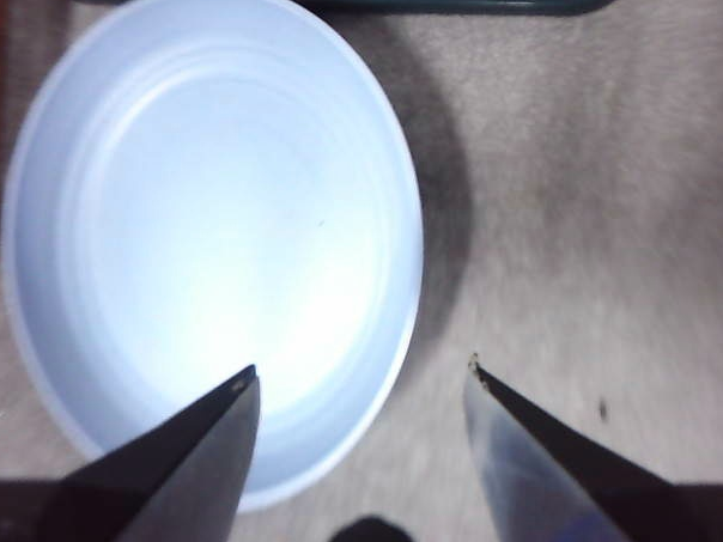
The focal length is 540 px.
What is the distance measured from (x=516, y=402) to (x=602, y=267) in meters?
0.09

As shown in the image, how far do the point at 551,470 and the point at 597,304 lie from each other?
10.5 cm

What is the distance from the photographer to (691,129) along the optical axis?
0.17m

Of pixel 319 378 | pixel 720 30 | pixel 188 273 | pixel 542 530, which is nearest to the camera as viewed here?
pixel 542 530

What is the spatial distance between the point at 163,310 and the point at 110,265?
0.03 m

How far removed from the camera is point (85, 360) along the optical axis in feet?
0.76

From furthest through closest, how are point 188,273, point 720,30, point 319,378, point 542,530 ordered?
point 188,273 → point 319,378 → point 720,30 → point 542,530

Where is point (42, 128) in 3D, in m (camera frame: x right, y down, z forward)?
(-0.133, -0.059, 0.227)

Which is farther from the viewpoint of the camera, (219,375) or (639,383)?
(219,375)

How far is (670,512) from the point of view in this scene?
5.9cm

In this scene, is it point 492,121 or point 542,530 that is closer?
point 542,530

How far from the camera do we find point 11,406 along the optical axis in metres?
0.29

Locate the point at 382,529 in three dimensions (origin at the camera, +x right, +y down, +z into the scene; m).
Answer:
(0.008, 0.101, 0.212)

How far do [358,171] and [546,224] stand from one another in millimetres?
70

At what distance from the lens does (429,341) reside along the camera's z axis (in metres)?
0.20

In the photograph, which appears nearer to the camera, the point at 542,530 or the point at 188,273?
the point at 542,530

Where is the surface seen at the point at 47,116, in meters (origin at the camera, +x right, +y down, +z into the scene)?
(-0.131, -0.064, 0.226)

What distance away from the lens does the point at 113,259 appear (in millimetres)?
242

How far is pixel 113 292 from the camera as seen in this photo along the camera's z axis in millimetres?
241

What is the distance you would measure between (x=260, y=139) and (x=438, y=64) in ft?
0.25

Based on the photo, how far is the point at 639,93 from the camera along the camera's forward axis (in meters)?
0.17

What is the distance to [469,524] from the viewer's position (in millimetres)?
198

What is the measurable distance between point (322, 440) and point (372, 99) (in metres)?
0.12
